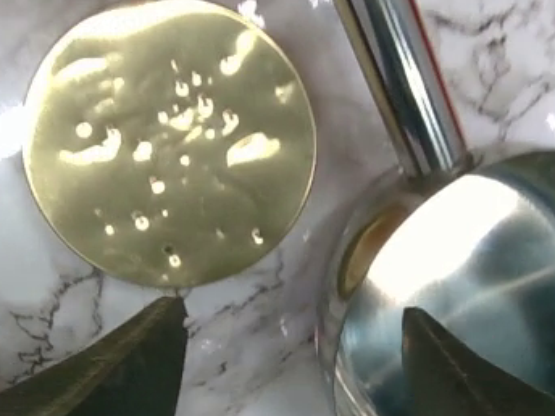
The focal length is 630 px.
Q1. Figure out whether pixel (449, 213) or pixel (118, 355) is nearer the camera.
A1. pixel (118, 355)

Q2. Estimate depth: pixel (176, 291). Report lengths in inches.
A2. roughly 7.8 inches

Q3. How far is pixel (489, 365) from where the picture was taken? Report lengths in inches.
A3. roughly 4.0 inches

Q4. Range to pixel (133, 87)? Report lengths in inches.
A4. roughly 7.1 inches

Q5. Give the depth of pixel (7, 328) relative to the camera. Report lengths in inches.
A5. roughly 7.5 inches

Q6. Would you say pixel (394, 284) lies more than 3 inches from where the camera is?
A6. yes

